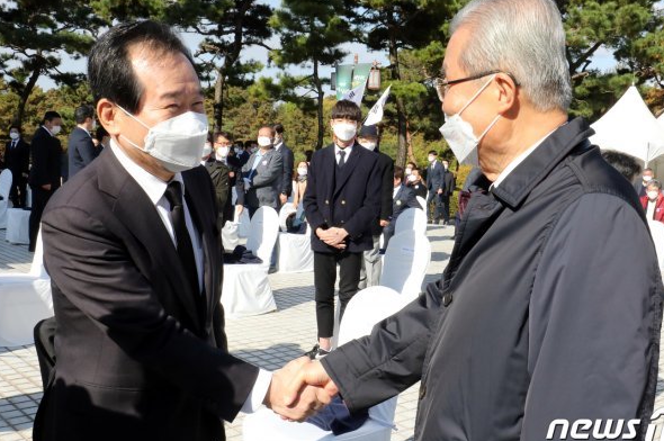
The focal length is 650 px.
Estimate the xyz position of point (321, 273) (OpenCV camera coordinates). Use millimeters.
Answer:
(-85, 424, 5202)

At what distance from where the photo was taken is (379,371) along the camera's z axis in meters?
2.02

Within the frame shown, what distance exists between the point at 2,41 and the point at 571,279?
82.6ft

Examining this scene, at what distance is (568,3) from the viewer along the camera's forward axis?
2496 cm

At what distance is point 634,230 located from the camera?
1.13 metres

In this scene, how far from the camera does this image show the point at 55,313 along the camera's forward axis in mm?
1780

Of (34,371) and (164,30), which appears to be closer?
(164,30)

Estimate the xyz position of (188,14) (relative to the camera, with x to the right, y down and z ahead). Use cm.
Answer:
(-521, -750, 2378)

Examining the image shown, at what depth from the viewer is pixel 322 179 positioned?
5382 mm

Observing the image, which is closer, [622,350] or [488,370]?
[622,350]

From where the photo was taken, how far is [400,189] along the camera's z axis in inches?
448

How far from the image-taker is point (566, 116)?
147cm

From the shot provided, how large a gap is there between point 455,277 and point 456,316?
0.39 ft

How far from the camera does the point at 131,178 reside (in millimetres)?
1760

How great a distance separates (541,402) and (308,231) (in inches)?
366

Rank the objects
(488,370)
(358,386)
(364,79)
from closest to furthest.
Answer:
(488,370) → (358,386) → (364,79)

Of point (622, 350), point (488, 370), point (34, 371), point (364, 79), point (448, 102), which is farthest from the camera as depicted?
point (364, 79)

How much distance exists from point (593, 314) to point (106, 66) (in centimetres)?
136

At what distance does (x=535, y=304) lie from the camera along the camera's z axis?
119cm

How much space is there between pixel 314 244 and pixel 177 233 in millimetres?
3455

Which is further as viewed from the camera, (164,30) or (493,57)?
(164,30)

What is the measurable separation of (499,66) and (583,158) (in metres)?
0.30

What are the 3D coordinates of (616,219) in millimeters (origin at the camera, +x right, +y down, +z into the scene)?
(494, -1, 1134)
